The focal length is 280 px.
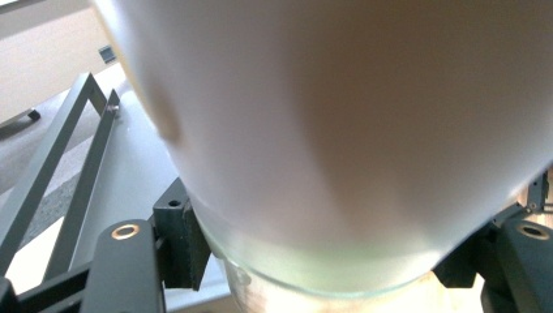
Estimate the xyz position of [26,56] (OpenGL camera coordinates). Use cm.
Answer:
(-101.4, 40.7, -114.0)

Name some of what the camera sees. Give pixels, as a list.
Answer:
- white-lidded glass jar (339, 131)

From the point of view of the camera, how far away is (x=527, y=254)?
5.9cm

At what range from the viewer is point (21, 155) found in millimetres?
1398

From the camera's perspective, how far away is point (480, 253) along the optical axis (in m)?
0.071

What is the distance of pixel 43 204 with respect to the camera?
1195 mm

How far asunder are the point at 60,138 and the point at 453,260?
27.0cm

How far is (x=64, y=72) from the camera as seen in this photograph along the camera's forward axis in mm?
1267

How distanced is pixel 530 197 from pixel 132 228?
36.0cm

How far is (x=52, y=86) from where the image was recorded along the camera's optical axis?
125.1 centimetres

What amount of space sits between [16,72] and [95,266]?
151.2 cm

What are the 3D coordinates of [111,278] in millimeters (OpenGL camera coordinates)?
(-34, -25, -57)

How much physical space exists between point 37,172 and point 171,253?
17.9cm

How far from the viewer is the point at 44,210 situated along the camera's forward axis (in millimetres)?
1169

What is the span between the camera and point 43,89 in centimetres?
122.4
